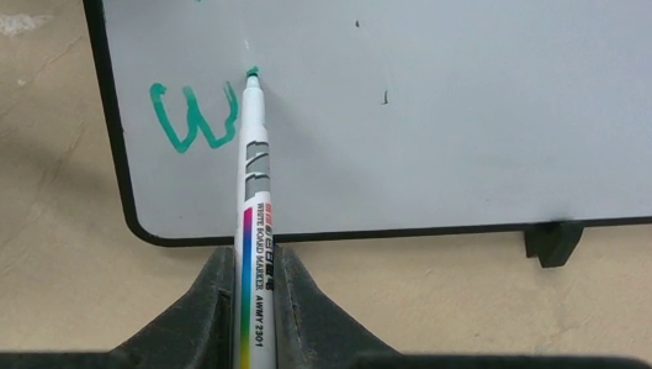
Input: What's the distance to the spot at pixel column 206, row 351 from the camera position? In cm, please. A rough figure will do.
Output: 8 cm
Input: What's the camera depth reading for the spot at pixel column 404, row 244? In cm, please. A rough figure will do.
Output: 30 cm
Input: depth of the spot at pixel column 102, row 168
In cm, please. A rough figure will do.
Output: 28 cm
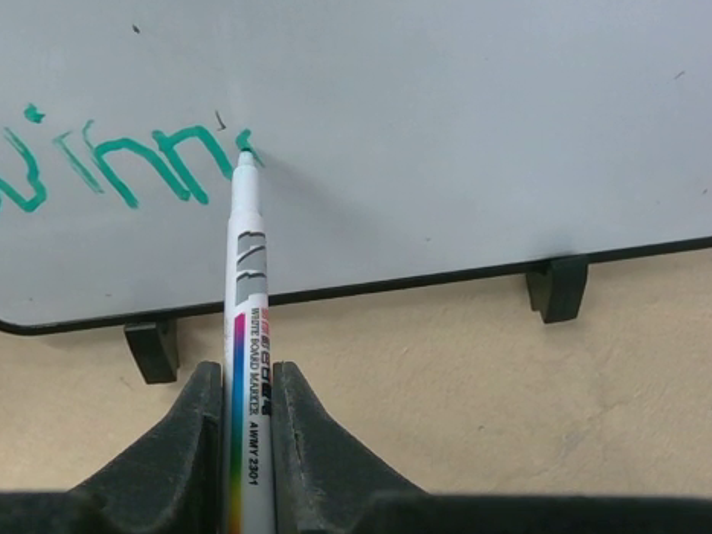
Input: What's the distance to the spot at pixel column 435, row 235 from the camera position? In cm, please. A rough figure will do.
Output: 24 cm
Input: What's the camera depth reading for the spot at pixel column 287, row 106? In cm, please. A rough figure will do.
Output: 19 cm
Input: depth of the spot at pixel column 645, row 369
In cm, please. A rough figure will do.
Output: 29 cm
